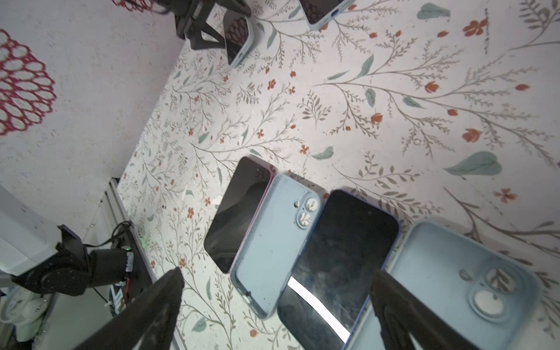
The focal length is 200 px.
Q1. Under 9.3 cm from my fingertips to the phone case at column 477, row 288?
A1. No.

